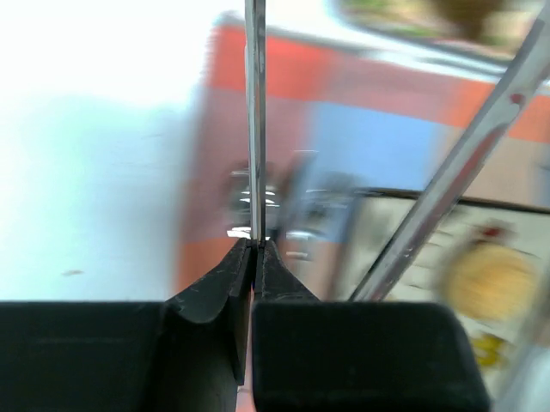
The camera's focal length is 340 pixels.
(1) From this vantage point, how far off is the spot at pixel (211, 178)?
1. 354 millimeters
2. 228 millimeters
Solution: 2
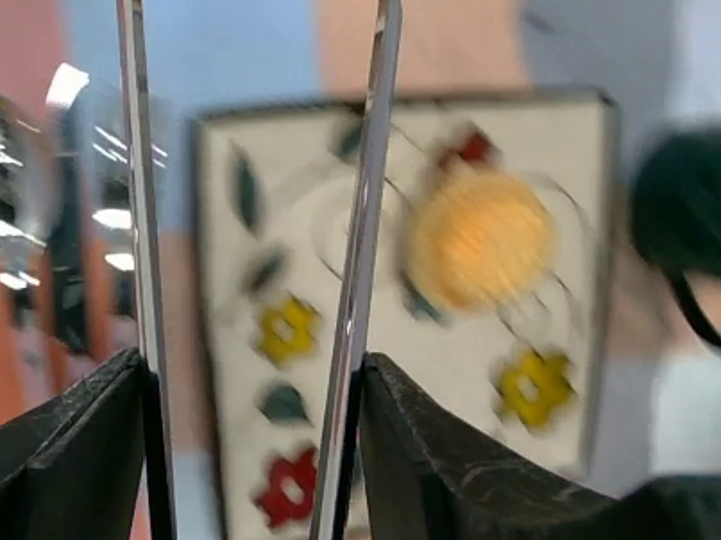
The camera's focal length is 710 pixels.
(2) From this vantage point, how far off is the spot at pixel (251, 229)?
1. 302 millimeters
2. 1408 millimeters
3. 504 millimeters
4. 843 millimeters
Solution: 1
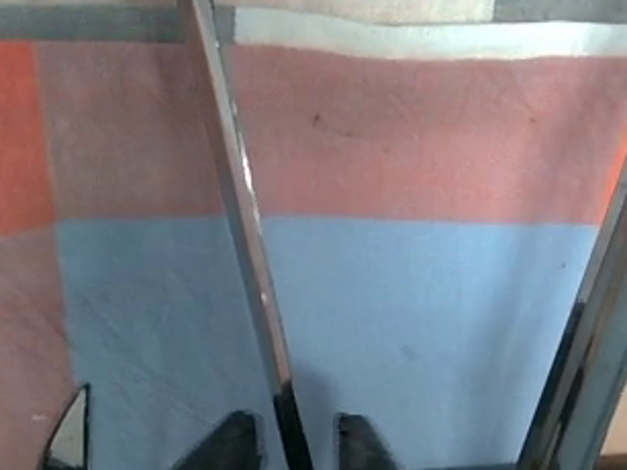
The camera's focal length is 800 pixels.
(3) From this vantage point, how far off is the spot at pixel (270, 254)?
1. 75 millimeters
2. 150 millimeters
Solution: 2
